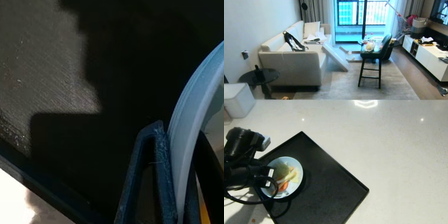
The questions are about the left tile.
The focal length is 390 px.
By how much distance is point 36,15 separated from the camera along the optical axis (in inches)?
6.94

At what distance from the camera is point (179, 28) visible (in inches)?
6.66

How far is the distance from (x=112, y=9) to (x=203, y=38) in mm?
41

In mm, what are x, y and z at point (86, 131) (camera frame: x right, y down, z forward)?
(-11, 9, 179)

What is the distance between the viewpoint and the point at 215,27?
6.59 inches

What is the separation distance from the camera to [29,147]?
0.183m

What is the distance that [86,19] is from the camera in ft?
0.570

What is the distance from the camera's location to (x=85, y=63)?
17.6 centimetres

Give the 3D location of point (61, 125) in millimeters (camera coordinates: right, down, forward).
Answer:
(-23, 7, 180)

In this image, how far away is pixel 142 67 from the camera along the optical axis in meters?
0.173

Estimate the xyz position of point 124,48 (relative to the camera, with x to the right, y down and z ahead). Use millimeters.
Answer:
(6, -27, 173)

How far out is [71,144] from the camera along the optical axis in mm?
180

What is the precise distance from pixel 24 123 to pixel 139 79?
0.057 m

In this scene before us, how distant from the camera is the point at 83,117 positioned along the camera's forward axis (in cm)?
17.9
